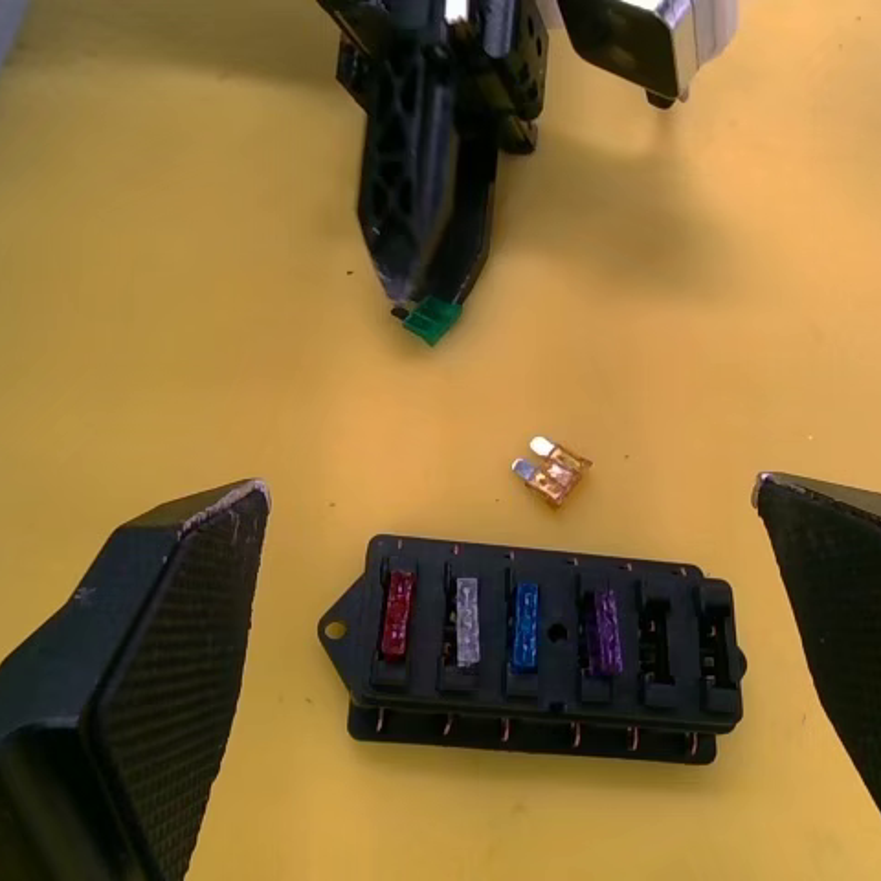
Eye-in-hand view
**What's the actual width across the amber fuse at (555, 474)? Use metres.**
0.017 m.

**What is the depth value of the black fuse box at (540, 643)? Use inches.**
6.5 in.

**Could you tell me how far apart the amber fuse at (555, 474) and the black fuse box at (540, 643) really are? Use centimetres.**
5.8 cm.

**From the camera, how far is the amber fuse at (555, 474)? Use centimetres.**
21.0 cm.

